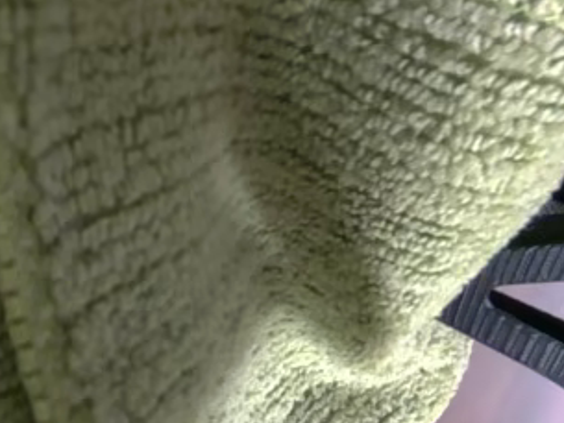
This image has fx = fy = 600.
Q: How far away does point column 402, row 191 sit from the point where this was shot? Measure in centimeters. Reply in plain English.
A: The camera is separated from point column 402, row 191 by 7.7 cm.
Q: Is point column 539, row 396 or is point column 461, row 300 the farther one from the camera? Reply in plain English.
A: Of point column 539, row 396 and point column 461, row 300, the one farther from the camera is point column 539, row 396.
Q: Assess if point column 551, row 331 is at a larger distance from the camera than point column 6, row 357. Reply YES or NO.
A: YES
Q: Along the viewing direction, how far away is point column 522, row 255? Measure in centimeters. Reply in plain English.
A: In camera coordinates, point column 522, row 255 has a depth of 11.2 cm.
Q: Straight-line distance, point column 522, row 255 to point column 6, row 357? Measure in centimeters. Reply in plain English.
A: The real-world distance between point column 522, row 255 and point column 6, row 357 is approximately 9.1 cm.
Q: Find the distance between point column 531, row 237 and the camera. Measure in centimeters. Reply in plain English.
A: The distance between the lens and point column 531, row 237 is 11.2 cm.
